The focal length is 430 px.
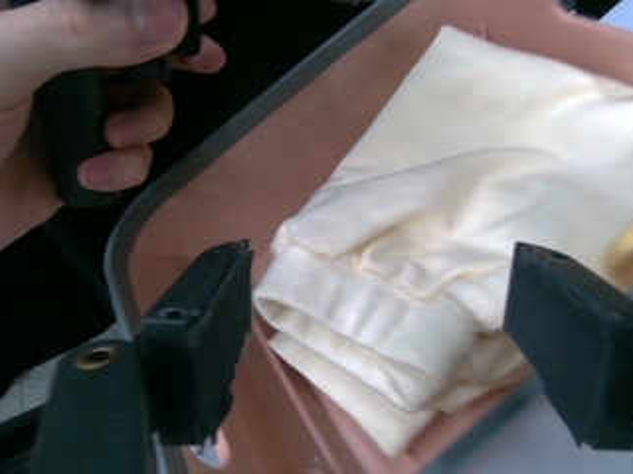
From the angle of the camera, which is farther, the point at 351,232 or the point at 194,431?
the point at 351,232

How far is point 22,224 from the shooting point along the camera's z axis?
0.644 ft

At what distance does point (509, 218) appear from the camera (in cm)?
18.5

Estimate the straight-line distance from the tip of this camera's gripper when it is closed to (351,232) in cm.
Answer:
7.6

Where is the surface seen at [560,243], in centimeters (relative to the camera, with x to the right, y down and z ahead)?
(9.1, 0.3, 15.5)

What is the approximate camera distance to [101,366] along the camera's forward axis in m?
0.07

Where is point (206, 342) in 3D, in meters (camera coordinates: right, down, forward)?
(-0.018, 0.018, 0.073)

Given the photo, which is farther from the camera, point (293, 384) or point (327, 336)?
point (293, 384)

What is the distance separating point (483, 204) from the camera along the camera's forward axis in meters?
0.20

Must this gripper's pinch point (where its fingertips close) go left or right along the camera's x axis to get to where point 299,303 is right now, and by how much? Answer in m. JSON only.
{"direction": "left", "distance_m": 0.021}

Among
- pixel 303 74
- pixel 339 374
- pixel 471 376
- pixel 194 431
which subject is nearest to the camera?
pixel 194 431

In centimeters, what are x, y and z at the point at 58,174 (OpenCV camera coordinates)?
(-11.3, -2.7, 19.4)

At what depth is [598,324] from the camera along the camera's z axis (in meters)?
0.07

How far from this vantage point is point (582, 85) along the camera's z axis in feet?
0.70

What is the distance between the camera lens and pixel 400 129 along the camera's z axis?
0.23m

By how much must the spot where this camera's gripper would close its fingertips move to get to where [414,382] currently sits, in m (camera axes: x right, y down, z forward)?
(0.024, 0.050, 0.054)

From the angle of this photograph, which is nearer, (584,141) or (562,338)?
(562,338)

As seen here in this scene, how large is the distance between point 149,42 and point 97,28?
1.4 cm

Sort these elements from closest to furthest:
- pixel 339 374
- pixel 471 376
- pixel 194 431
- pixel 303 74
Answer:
pixel 194 431 → pixel 471 376 → pixel 339 374 → pixel 303 74

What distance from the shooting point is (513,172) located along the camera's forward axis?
0.21m

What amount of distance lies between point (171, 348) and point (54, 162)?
161 mm

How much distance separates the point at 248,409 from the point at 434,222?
0.14 metres

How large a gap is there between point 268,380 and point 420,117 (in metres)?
0.17

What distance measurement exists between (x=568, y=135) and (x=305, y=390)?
0.19 meters

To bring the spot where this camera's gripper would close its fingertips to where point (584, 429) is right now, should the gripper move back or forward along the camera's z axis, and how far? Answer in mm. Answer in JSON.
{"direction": "back", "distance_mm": 40}

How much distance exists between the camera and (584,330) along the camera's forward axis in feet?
0.23

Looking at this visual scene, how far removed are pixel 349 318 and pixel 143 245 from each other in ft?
0.41
